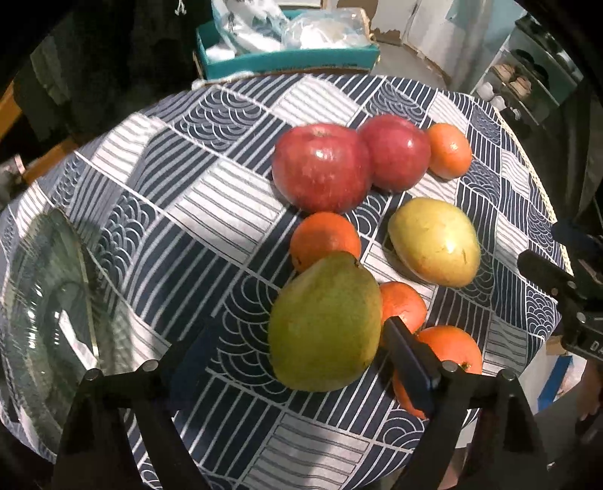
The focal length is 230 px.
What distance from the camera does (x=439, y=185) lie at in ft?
0.713

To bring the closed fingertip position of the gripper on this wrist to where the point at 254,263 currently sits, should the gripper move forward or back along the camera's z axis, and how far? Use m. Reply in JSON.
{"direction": "forward", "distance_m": 0.031}

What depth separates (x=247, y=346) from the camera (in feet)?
0.464

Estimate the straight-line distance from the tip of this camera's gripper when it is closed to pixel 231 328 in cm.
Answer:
4.8

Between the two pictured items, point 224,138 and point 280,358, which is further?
point 224,138

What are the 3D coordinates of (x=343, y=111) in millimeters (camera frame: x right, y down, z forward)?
(48, -157, 216)

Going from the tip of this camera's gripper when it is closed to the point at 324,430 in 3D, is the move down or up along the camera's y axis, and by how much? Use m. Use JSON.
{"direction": "down", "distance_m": 0.085}

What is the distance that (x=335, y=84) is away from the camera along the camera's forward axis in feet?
0.688

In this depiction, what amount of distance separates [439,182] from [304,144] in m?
0.178

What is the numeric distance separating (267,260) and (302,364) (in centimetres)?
8.6

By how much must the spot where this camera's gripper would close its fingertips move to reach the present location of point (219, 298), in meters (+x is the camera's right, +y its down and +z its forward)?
(-0.054, -0.005, 0.016)

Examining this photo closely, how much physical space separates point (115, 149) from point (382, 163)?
256mm

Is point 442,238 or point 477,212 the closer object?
point 442,238

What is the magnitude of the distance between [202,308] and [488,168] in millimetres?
387

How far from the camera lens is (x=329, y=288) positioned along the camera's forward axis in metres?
0.097

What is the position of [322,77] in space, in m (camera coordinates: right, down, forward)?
(0.026, -0.203, 0.208)

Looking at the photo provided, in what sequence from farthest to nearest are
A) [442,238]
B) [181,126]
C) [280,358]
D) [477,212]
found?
[477,212] > [181,126] > [442,238] > [280,358]

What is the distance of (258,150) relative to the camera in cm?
19.2

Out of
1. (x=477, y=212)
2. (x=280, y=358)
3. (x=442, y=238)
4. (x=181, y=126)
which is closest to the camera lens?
(x=280, y=358)

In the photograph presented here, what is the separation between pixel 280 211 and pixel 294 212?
0.034ft

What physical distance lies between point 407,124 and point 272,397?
231 millimetres

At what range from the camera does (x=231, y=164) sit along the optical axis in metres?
0.182

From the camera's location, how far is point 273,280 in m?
0.162

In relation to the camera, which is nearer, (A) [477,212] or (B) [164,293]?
(B) [164,293]

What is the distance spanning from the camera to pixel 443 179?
0.723ft

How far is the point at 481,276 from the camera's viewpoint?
185 mm

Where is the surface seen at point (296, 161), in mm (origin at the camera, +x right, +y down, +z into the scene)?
(-2, -57, 134)
